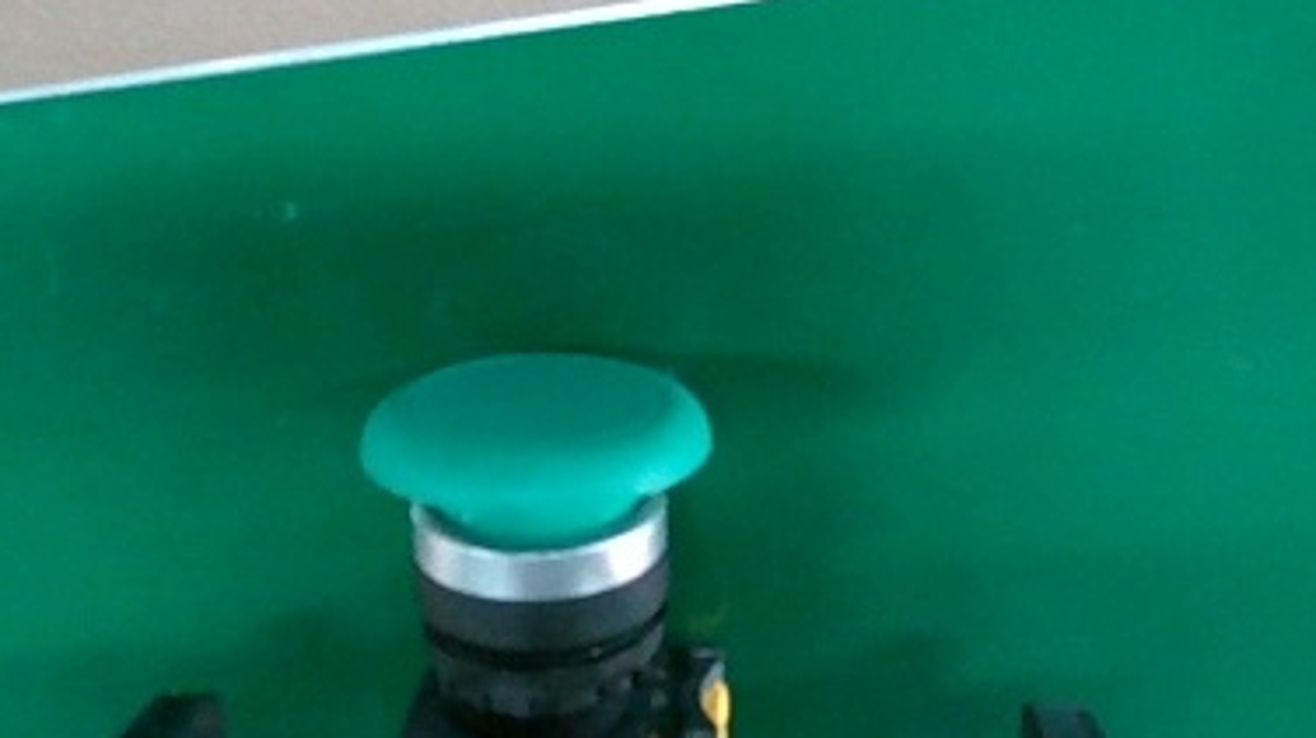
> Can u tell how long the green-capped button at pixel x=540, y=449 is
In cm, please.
3.9 cm
